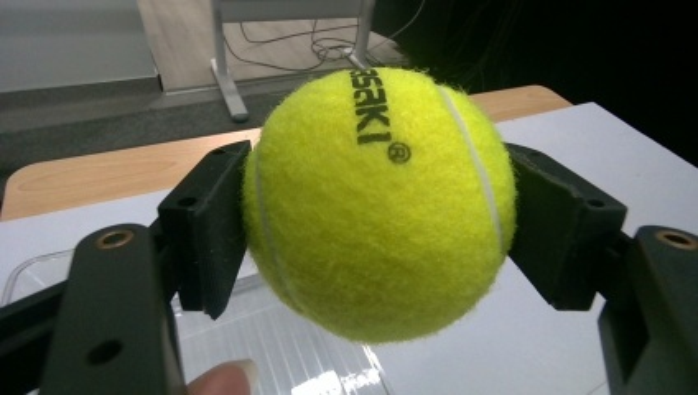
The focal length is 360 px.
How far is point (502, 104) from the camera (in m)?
0.595
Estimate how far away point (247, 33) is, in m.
2.140
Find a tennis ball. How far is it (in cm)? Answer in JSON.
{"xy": [379, 193], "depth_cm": 7.4}
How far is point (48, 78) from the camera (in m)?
1.384
